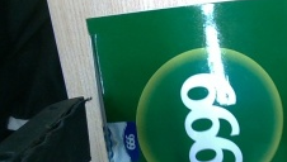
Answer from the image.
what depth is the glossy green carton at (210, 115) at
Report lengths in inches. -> Around 3.8 in.
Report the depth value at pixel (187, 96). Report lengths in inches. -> Depth: 3.8 in.
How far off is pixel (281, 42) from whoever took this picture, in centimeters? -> Somewhere near 9.4 cm.
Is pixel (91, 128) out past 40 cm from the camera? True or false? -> False
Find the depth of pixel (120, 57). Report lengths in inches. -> Around 3.9 in.
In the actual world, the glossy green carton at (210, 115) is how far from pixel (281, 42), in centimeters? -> It comes to 3.7 cm.
